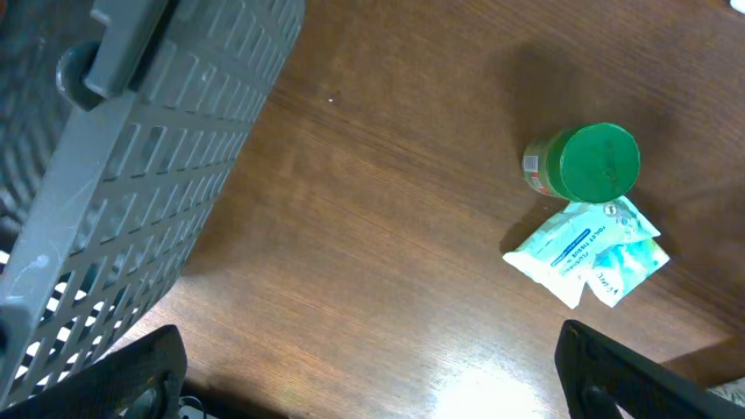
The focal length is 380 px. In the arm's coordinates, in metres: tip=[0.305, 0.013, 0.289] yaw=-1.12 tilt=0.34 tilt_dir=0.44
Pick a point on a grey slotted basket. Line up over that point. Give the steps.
Grey slotted basket: pixel (148, 149)
Going straight down, the gripper lands at: (372, 210)
Error right in the picture ≈ -0.108 m
Error up in the picture ≈ 0.052 m
Picture right, in the arm's axes = (cos(yaw), sin(yaw)) = (cos(-1.12), sin(-1.12)) = (0.436, -0.900)
Picture up, in the arm's axes = (-sin(yaw), cos(yaw)) = (0.900, 0.436)
Move = error right × picture right + error up × picture up = -0.108 × (0.436, -0.900) + 0.052 × (0.900, 0.436) = (0.000, 0.120) m
New position = tip + move = (0.305, 0.013) + (0.000, 0.120) = (0.305, 0.133) m
Distance to move = √(0.000² + 0.120²) = 0.120 m
Lined up already (within 0.02 m)? 0.120 ≥ 0.02, so no
